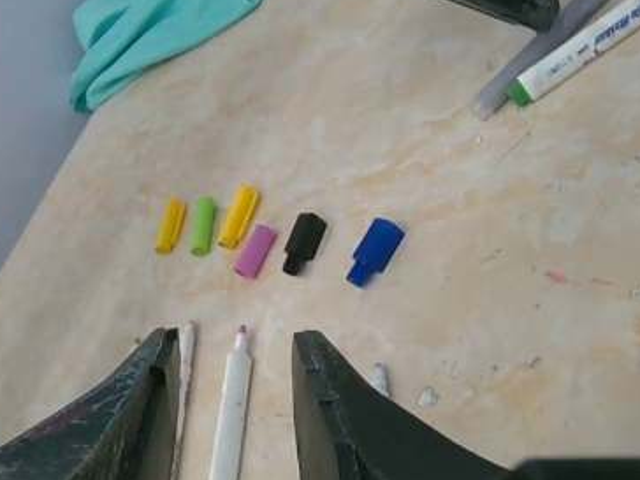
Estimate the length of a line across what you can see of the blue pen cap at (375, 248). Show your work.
True span: about 3.4 cm
Opposite edges: (355, 283), (392, 221)
Span in pixels = sqrt((392 - 355)^2 + (283 - 221)^2) = 72 px
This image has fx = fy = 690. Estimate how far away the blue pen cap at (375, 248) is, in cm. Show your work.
Depth = focal length * true span / span in pixels = 690 * 3.4 / 72 = 32.6 cm
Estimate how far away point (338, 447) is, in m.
0.088
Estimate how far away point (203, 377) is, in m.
0.374
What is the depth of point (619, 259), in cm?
24.7
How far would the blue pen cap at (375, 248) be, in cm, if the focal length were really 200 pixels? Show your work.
Depth = focal length * true span / span in pixels = 200 * 3.4 / 72 = 9.4 cm
